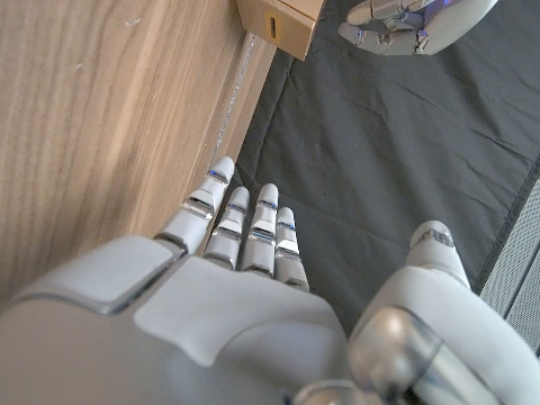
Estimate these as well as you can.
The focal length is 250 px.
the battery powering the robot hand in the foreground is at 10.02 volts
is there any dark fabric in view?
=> yes, there's a dark, wrinkled cloth in view.
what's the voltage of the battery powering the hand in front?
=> 10.02 volts
what is distance of the spot at column 282, row 23 to the camera
=> About 0.273 m
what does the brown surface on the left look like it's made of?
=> wood, or something with a wood-grain finish
For the log: distance between the spot at column 282, row 23 and the point at column 156, row 128?
=> About 0.171 m
Compute the depth difference, the point at column 156, row 128 minus the point at column 9, row 261.
=> About 0.089 m
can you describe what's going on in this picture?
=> a pale grey robot hand reaches in from the bottom of the view, next to a brown wood-grain surface on the left. dark wrinkled fabric lies beyond it, with part of another robotic hand at the top right. a tan, box-like object with a small slot or mark on it is at the top.
